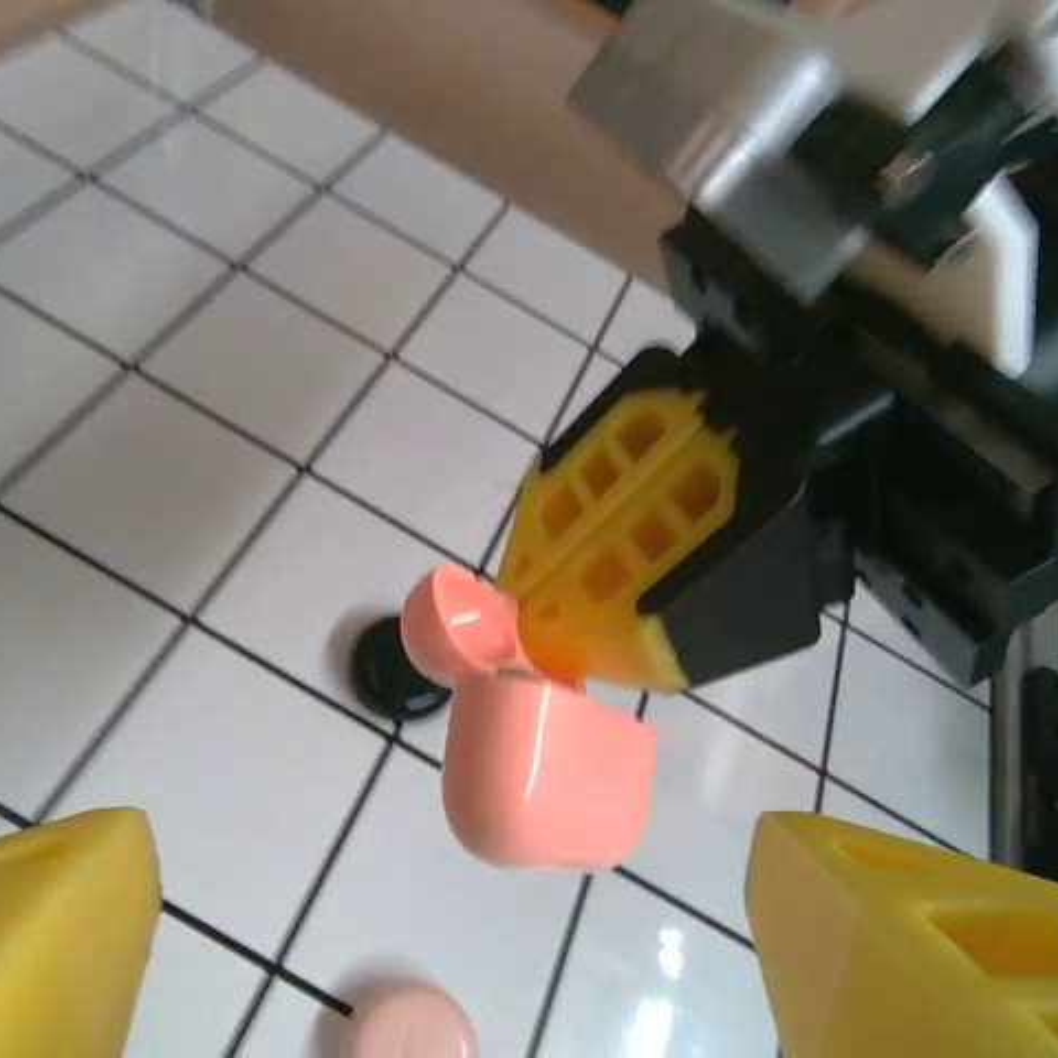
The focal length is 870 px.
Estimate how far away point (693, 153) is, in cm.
11.9
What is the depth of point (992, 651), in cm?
17.1
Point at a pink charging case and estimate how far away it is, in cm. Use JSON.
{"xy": [545, 783], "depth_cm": 14.2}
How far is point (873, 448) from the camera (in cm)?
16.1
